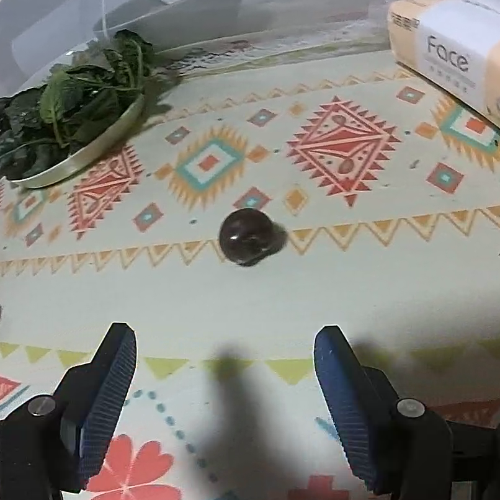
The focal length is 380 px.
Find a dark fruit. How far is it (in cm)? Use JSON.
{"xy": [247, 234], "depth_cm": 18.2}
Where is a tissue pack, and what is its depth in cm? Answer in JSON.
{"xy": [485, 41], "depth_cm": 16.2}
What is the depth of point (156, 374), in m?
0.171
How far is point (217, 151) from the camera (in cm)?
26.9
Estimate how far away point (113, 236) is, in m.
0.248
